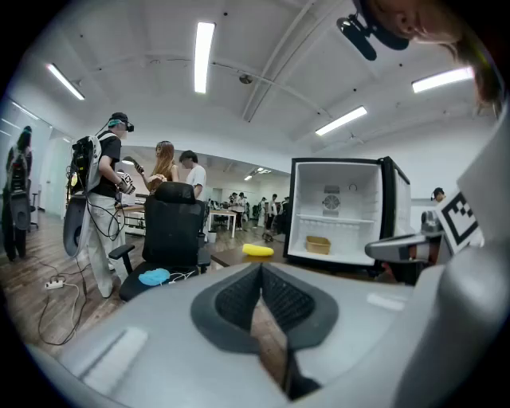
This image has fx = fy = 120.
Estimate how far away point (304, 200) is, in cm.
69.5
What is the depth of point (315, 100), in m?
1.916
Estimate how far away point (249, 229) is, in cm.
478.6
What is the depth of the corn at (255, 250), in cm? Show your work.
Physical span ≈ 15.5 cm
Opposite edges: (243, 248), (273, 254)
Span in the image = √((273 - 243)² + (254 - 248)²) = 31 px
Distance from the camera = focal length · physical span / span in the image = 120 · 15.5 / 31 = 60.0 cm
